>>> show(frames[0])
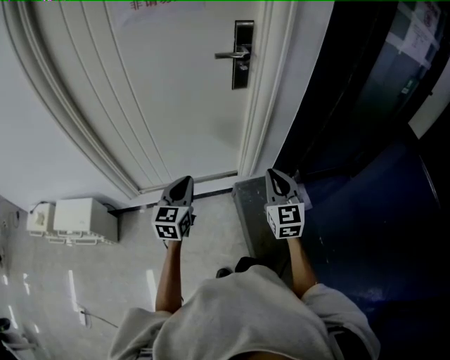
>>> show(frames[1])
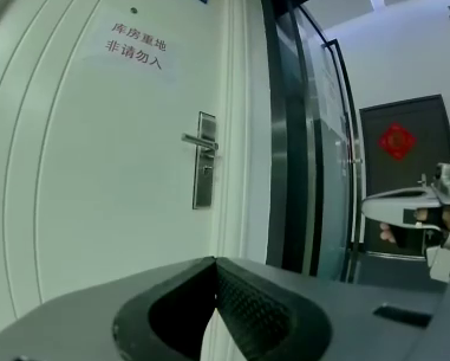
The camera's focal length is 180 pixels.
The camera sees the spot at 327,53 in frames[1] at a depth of 127.2 cm.
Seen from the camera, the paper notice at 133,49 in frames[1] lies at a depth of 44.0 cm.
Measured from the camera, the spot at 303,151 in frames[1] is 83.0 cm away.
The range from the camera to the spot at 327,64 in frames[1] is 119.2 cm.
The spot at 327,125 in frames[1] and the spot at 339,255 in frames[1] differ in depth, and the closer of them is the spot at 327,125 in frames[1].
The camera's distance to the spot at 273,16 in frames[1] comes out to 89.7 cm.
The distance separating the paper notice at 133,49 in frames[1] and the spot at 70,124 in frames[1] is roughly 31.3 cm.
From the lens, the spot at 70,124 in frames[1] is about 34.0 cm away.
